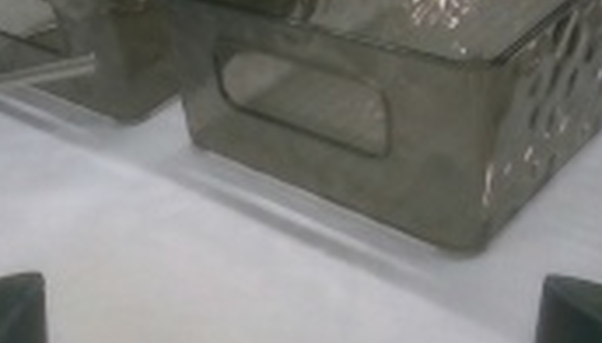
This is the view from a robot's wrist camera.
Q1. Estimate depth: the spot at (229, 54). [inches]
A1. 12.0 inches

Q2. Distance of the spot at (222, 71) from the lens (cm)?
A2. 31.4 centimeters

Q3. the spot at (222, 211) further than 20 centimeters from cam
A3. Yes

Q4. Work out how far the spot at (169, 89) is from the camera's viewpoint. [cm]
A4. 38.8 centimeters

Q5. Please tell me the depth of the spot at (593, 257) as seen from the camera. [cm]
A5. 27.6 centimeters

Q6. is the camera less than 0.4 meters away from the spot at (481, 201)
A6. Yes

